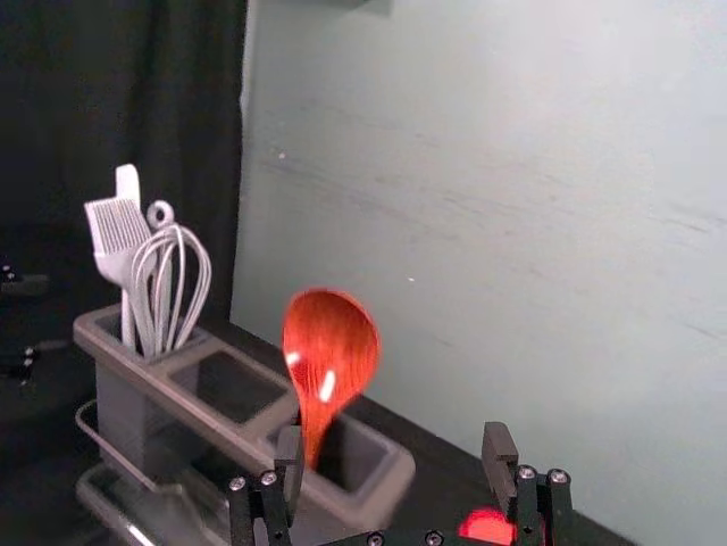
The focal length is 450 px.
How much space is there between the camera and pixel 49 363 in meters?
0.474

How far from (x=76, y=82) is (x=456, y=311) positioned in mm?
722

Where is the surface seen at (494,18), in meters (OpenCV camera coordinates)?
(0.189, -0.367, 0.637)

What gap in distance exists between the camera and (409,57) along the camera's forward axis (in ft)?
2.328

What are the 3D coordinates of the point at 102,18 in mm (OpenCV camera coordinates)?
(-402, -395, 685)

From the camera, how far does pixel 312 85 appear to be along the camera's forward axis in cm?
80.5

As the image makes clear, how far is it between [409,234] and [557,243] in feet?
0.792

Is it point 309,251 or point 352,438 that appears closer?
point 352,438

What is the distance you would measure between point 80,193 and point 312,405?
738 mm

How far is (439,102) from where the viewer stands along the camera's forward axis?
705mm

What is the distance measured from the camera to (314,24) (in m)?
0.775

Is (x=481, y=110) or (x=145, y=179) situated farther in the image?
(x=145, y=179)

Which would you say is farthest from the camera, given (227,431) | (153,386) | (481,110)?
(481,110)

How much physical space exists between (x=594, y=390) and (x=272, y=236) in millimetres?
658

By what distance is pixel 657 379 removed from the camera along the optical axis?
652 mm

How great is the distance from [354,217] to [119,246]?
1.909ft

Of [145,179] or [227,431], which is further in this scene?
[145,179]

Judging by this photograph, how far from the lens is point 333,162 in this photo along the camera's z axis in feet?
2.706

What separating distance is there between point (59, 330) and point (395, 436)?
1.385 ft

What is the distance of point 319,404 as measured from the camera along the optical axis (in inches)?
10.14

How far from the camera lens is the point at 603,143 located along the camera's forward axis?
2.009 feet

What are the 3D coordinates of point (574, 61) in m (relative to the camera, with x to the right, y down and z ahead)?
(0.288, -0.289, 0.604)

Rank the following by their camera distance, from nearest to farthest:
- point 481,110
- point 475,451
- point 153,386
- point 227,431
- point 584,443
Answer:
point 227,431, point 153,386, point 481,110, point 584,443, point 475,451
